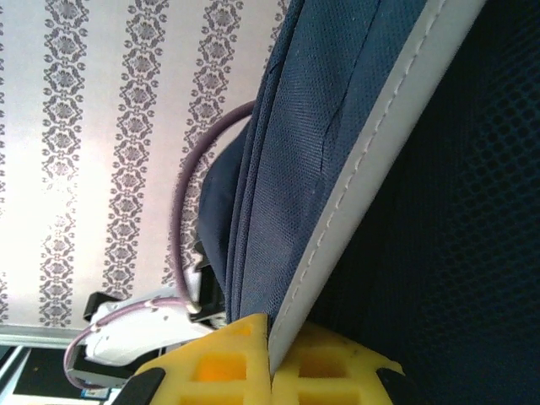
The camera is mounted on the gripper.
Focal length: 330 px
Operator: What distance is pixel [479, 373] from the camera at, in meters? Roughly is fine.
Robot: 0.08 m
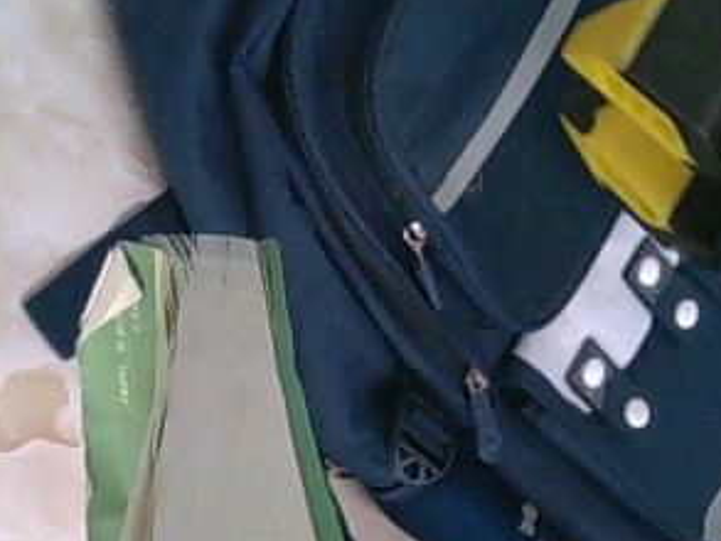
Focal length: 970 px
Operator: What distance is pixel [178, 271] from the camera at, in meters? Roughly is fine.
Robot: 0.13 m
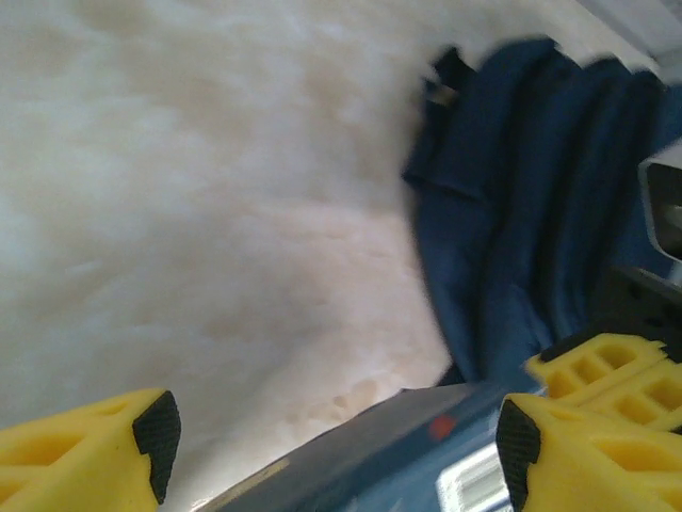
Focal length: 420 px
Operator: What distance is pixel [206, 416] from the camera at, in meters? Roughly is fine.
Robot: 0.23 m
